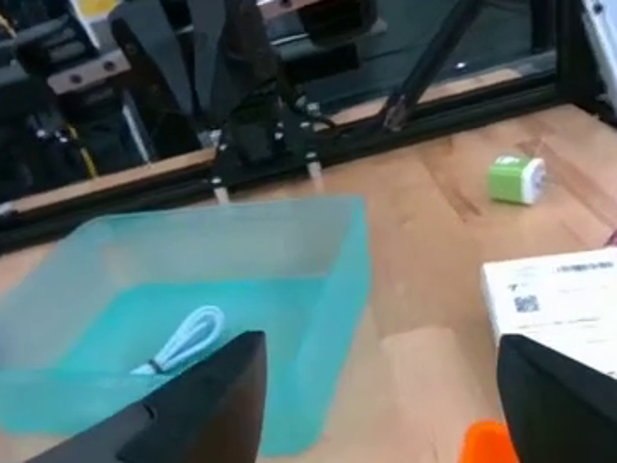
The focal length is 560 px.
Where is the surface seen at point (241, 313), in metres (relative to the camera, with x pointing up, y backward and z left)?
(-0.063, -0.425, 0.051)

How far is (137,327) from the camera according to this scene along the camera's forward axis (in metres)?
0.445

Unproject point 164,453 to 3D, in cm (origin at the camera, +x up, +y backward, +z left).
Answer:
(-2.4, -6.0, 1.6)

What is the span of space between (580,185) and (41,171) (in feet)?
8.237

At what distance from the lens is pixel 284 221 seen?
0.433m

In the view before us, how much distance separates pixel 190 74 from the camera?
0.271 metres

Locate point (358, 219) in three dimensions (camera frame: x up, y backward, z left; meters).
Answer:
(0.008, -0.376, -0.034)

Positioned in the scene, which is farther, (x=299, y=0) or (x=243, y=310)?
(x=243, y=310)

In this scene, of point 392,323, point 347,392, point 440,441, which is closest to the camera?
point 440,441

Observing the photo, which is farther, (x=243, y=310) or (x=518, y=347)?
(x=243, y=310)

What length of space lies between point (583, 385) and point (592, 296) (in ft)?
0.860

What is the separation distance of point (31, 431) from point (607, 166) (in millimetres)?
501

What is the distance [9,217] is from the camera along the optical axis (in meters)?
0.699

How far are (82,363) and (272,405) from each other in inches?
15.26

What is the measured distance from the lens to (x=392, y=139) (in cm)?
62.6

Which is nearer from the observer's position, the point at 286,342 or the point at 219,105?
the point at 219,105

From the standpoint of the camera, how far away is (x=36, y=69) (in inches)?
12.05

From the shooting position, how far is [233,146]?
2.087 feet

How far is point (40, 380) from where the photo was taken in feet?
1.039

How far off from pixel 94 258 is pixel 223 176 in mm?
196

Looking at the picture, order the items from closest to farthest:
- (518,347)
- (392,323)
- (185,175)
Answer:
(518,347), (392,323), (185,175)

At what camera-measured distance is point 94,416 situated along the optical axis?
12.91 inches

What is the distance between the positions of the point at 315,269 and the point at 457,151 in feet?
0.783
